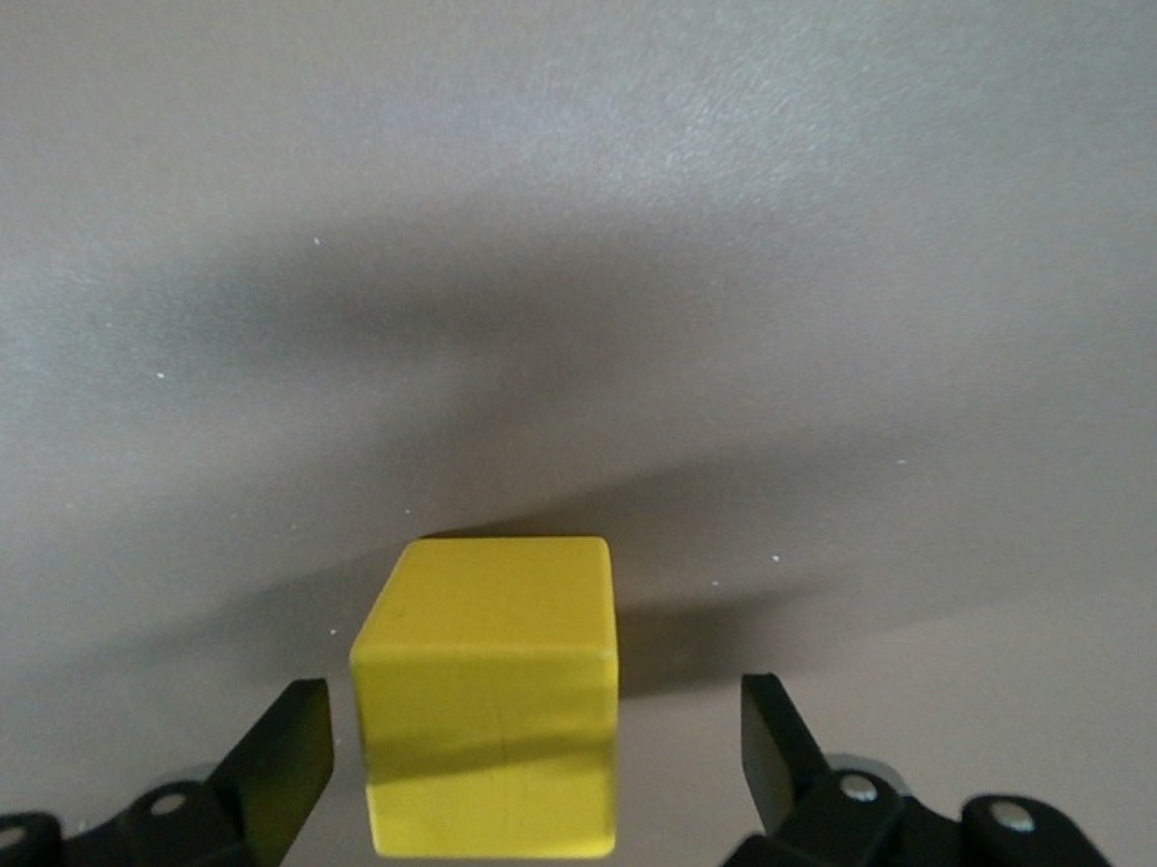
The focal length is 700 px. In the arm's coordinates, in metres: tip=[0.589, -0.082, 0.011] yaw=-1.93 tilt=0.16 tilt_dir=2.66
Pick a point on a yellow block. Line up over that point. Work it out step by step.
Yellow block: pixel (487, 712)
Going straight down, the gripper lands at: (536, 690)
Gap right in the image ≈ -0.007 m
Gap up in the image ≈ 0.015 m (as if seen from straight overhead; perspective puts the point's pixel below the landing spot)
Image right, in the arm's axes = (cos(yaw), sin(yaw)) = (cos(-1.93), sin(-1.93)) = (-0.352, -0.936)
Image up, in the arm's axes = (-sin(yaw), cos(yaw)) = (0.936, -0.352)
Move = gap right · image right + gap up · image up = -0.007 · (-0.352, -0.936) + 0.015 · (0.936, -0.352) = (0.017, 0.001) m
Target = tip + move = (0.589, -0.082) + (0.017, 0.001) = (0.606, -0.081) m
Length of the move = √(0.017² + 0.001²) = 0.017 m
Already lined up (within 0.02 m)? 0.017 < 0.02, so yes
